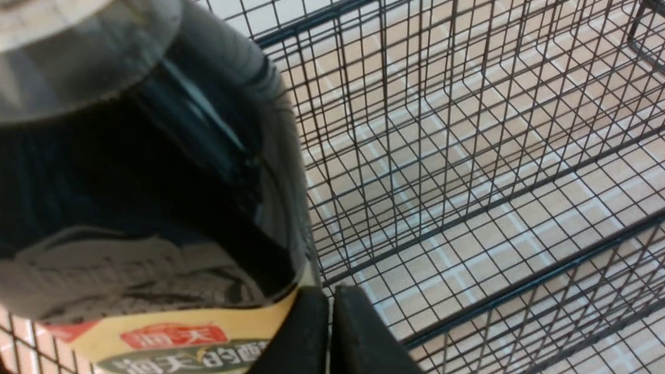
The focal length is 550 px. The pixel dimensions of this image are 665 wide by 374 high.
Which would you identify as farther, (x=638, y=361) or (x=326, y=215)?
(x=326, y=215)

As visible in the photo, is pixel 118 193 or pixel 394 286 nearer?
pixel 118 193

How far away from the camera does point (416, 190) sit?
34.4 cm

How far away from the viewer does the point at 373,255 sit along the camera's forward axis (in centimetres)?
32.3

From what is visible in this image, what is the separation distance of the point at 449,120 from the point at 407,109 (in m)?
0.030

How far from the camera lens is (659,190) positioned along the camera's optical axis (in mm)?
324

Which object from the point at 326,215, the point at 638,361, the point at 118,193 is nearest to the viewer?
the point at 118,193

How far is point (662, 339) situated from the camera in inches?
11.17

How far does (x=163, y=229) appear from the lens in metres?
0.077

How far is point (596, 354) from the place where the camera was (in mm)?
282

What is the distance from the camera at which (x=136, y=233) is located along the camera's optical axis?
0.076 meters

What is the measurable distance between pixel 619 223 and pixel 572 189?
0.103 feet

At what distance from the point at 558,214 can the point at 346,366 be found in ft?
0.884

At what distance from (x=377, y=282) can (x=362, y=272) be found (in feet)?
0.037

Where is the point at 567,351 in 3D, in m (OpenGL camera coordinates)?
(0.119, -0.084, -0.282)

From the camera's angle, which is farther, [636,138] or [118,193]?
[636,138]

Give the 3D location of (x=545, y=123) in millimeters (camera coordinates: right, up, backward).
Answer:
(137, 41, -358)

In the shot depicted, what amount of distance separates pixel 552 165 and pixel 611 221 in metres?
0.046

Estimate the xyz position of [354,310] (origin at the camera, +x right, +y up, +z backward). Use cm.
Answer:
(0.4, -2.3, -10.1)

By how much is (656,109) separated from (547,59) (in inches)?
2.98

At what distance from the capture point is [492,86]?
38.5 centimetres

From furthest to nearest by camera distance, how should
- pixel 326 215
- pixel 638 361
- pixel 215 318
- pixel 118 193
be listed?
pixel 326 215 → pixel 638 361 → pixel 215 318 → pixel 118 193

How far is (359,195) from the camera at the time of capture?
1.134ft
